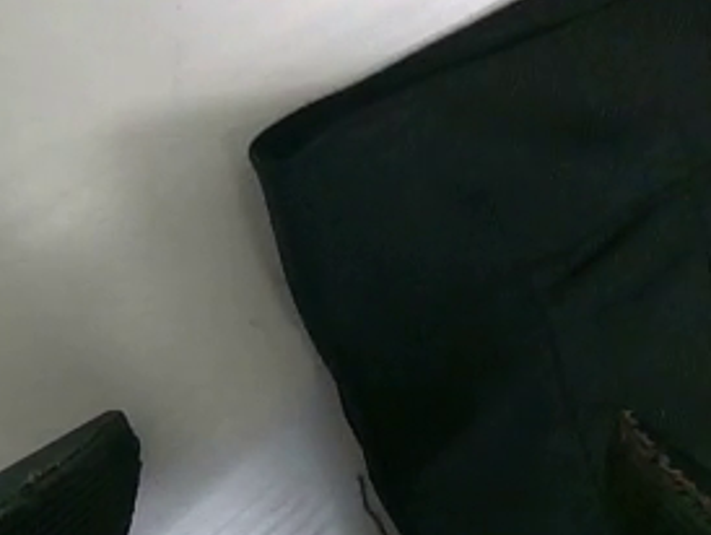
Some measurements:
camera-nearest of pixel x=250, y=48 and pixel x=543, y=310: Pixel x=250, y=48
camera-nearest of pixel x=655, y=414 and pixel x=359, y=315: Pixel x=359, y=315
depth at pixel x=535, y=110: 6.9 inches
pixel x=317, y=364 depth from viewpoint: 6.6 inches
range to pixel x=618, y=99: 7.2 inches
